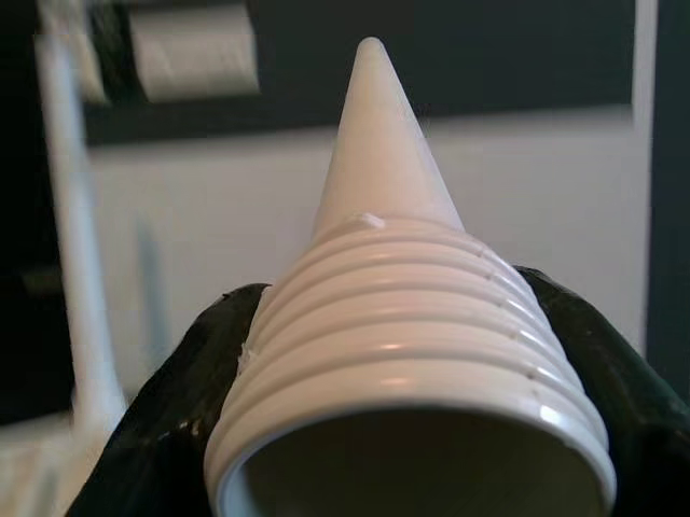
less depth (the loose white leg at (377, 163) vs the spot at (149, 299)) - The loose white leg at (377, 163)
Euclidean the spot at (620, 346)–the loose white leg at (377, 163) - 2 in
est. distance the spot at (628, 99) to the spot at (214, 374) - 25 in
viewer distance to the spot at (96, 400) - 18 in
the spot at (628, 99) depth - 21 in
